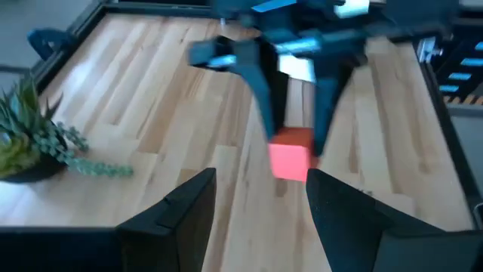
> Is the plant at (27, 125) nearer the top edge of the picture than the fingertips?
yes
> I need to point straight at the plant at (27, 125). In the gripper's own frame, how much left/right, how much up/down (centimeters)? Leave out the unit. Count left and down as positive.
[30.1, 4.0]
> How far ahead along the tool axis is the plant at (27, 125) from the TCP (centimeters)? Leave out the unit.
21.4
